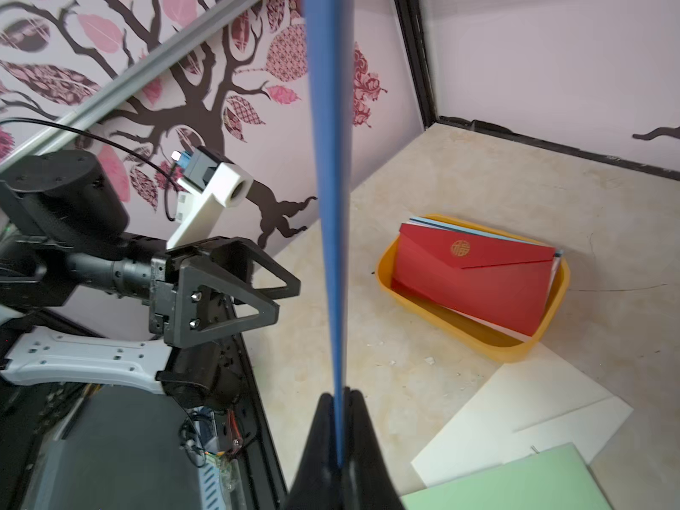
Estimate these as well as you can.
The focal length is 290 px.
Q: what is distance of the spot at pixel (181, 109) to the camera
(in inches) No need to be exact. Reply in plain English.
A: About 22 inches from the camera.
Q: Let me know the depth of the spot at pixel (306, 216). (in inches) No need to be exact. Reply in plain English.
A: The camera is 32 inches from the spot at pixel (306, 216).
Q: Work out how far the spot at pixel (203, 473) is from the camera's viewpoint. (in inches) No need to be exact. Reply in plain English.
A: About 18 inches from the camera.
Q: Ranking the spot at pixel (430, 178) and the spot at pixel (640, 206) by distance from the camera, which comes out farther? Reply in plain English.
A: My answer is the spot at pixel (430, 178).
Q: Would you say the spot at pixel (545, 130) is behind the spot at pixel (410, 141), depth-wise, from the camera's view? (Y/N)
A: N
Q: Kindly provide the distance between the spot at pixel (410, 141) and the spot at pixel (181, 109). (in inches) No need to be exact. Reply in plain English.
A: Straight line: 24 inches.
